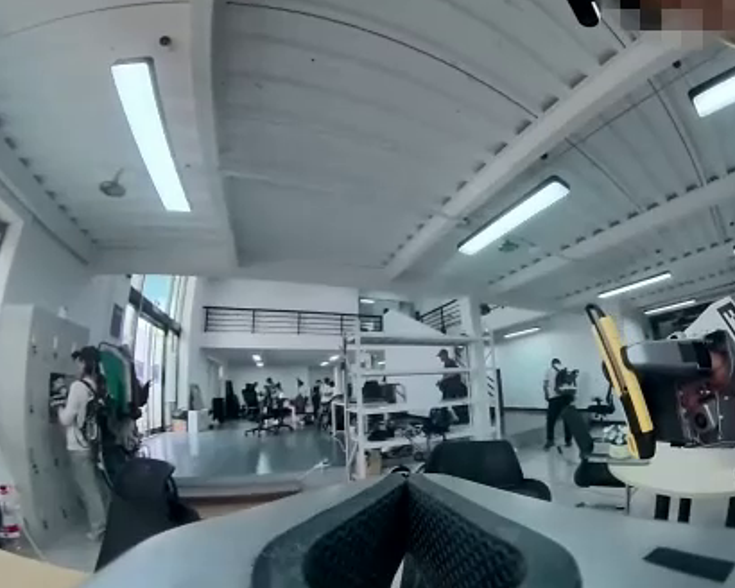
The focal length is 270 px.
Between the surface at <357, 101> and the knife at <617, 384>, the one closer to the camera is the knife at <617, 384>.
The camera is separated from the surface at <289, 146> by 1.9 m.
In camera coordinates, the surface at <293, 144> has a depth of 1.9 m.
